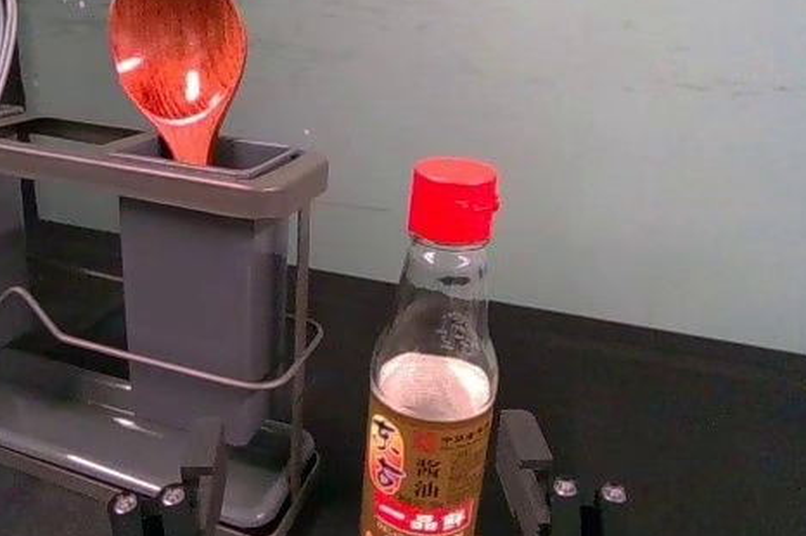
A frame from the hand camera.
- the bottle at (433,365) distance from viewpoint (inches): 9.5
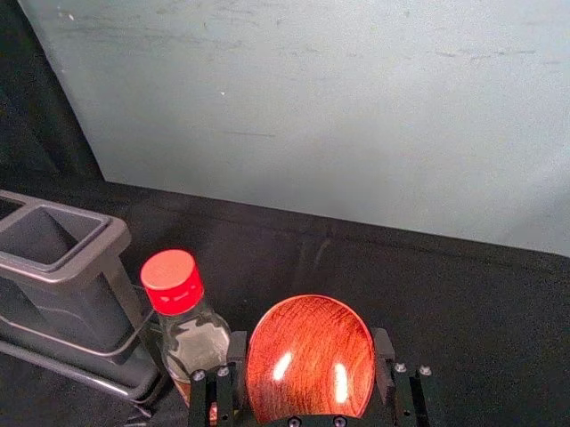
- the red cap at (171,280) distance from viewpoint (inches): 7.1
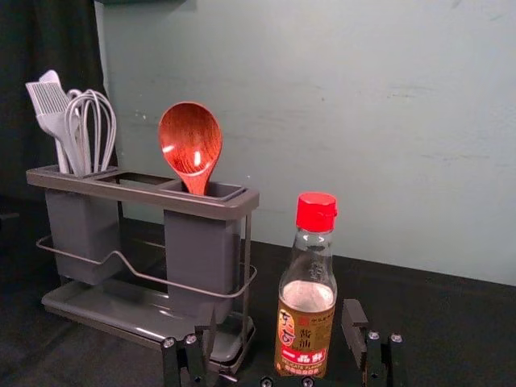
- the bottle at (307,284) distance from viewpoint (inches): 9.7
